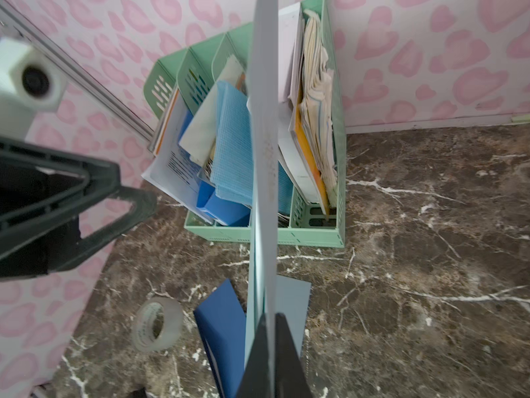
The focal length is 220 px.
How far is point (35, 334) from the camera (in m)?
0.579
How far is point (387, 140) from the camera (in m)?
0.481
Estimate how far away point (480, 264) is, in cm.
34.1
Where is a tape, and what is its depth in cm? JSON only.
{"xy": [146, 343], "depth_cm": 47.2}
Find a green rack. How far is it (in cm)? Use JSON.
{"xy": [190, 68], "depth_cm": 40.0}
